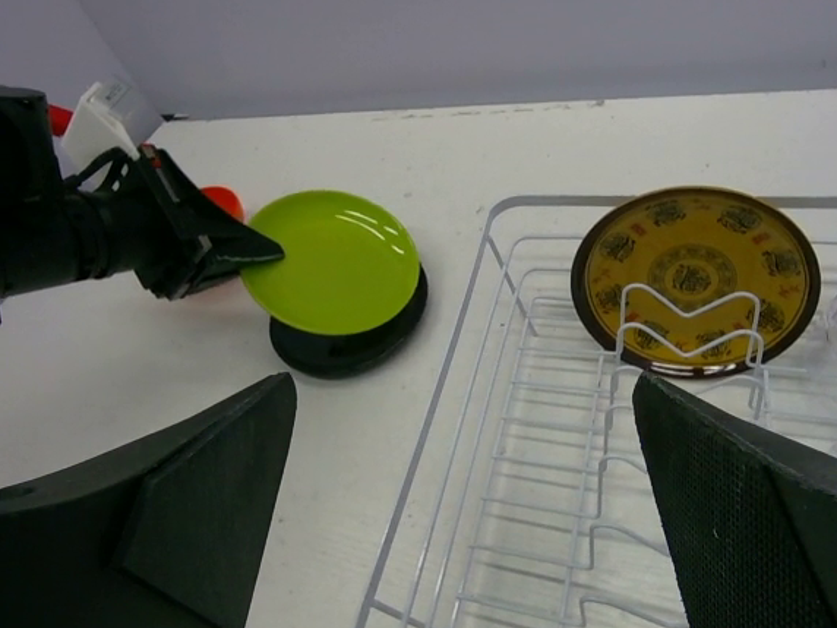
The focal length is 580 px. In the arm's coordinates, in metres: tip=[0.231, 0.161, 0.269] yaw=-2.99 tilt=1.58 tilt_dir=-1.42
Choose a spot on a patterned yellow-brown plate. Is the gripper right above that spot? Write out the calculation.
Patterned yellow-brown plate: pixel (698, 243)
Spot straight below the gripper: (568, 607)
Error right in the picture ~ 0.112 m
Error up in the picture ~ 0.180 m
Picture right, in the arm's axes = (cos(yaw), sin(yaw)) = (cos(-2.99), sin(-2.99)) = (-0.989, -0.151)
Picture up, in the arm's axes = (-sin(yaw), cos(yaw)) = (0.151, -0.989)
Move = error right * picture right + error up * picture up = 0.112 * (-0.989, -0.151) + 0.180 * (0.151, -0.989) = (-0.084, -0.195) m
Target = tip + move = (0.231, 0.161) + (-0.084, -0.195) = (0.147, -0.034) m
Distance to move = sqrt((-0.084)**2 + (-0.195)**2) = 0.212 m
Lined up (within 0.02 m)? 0.212 >= 0.02, so no
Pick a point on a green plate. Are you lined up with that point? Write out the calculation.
Green plate: pixel (344, 280)
Spot straight below the gripper: (568, 607)
Error right in the picture ~ -0.157 m
Error up in the picture ~ 0.251 m
Picture right, in the arm's axes = (cos(yaw), sin(yaw)) = (cos(-2.99), sin(-2.99)) = (-0.989, -0.151)
Picture up, in the arm's axes = (-sin(yaw), cos(yaw)) = (0.151, -0.989)
Move = error right * picture right + error up * picture up = -0.157 * (-0.989, -0.151) + 0.251 * (0.151, -0.989) = (0.193, -0.225) m
Target = tip + move = (0.231, 0.161) + (0.193, -0.225) = (0.424, -0.064) m
Distance to move = sqrt(0.193**2 + (-0.225)**2) = 0.296 m
Lined up (within 0.02 m)? 0.296 >= 0.02, so no
